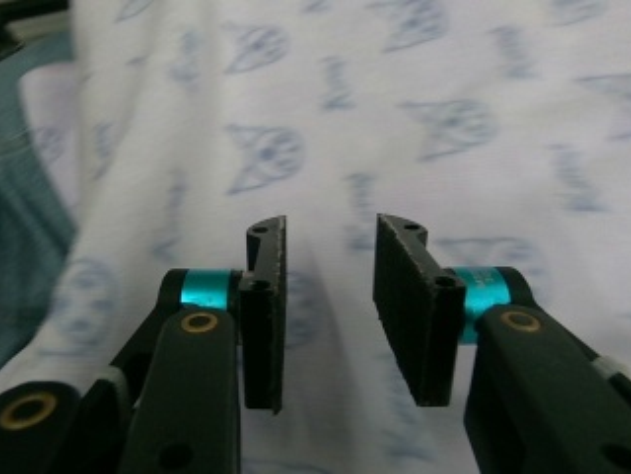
* **3D dist point (493, 66) to point (588, 334) (m):** 0.098
* **point (213, 293) distance from point (137, 356) (m):** 0.018
* **point (419, 30) depth value (m):** 0.165
